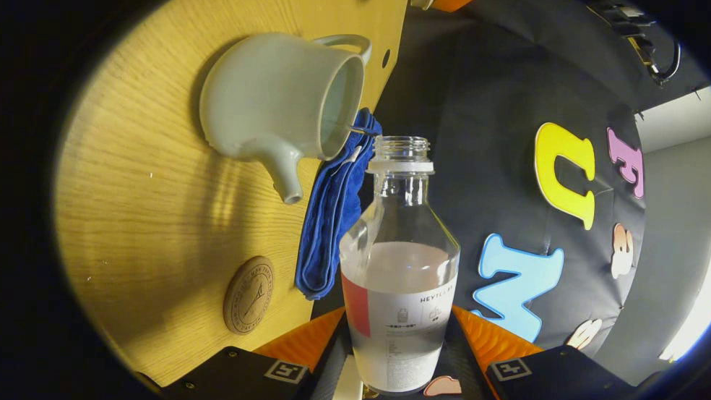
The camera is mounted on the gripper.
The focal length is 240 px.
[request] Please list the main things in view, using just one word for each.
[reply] Bottle, teapot, cloth, coaster, table, letters, gripper
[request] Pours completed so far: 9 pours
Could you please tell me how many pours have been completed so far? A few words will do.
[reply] 9 pours completed
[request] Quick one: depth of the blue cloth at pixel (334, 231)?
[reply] about 12.5 inches
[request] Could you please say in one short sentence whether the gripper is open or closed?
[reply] The gripper is closed around a clear bottle.
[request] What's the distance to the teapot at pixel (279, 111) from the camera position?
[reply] about 4.0 inches
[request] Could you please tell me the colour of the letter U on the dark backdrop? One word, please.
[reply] Yellow
